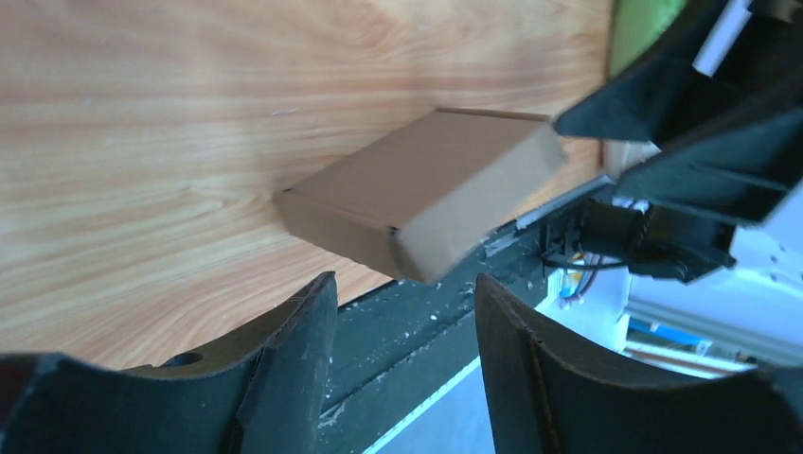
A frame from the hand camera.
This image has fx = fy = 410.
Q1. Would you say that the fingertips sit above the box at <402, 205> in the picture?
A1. no

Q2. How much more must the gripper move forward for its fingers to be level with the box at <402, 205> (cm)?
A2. 3.5

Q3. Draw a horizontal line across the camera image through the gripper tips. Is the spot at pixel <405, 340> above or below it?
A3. below

